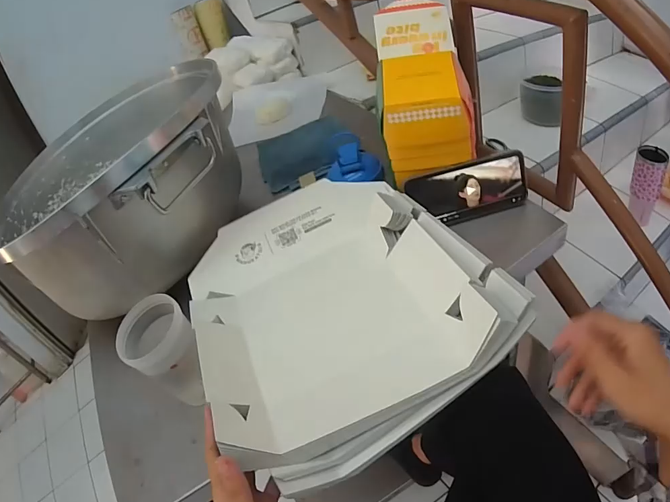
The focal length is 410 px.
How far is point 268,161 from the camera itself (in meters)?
0.801

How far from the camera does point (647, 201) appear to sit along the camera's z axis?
2.693 feet

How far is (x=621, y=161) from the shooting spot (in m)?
0.981

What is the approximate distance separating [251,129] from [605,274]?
91.8cm

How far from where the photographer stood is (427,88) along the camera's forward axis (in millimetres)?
458

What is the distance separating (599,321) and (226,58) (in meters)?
1.248

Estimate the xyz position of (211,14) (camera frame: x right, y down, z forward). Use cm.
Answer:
(-49.1, -87.0, 130.3)

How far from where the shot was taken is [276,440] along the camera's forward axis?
11.98 inches

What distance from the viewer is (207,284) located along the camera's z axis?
0.496 m

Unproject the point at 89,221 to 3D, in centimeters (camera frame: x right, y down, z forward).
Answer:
(-29.1, -3.9, 42.3)

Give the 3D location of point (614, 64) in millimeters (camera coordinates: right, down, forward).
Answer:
(968, -712, 1132)

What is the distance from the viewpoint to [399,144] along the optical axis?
0.519 m

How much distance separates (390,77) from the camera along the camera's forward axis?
475mm

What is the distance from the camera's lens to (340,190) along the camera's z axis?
1.790ft
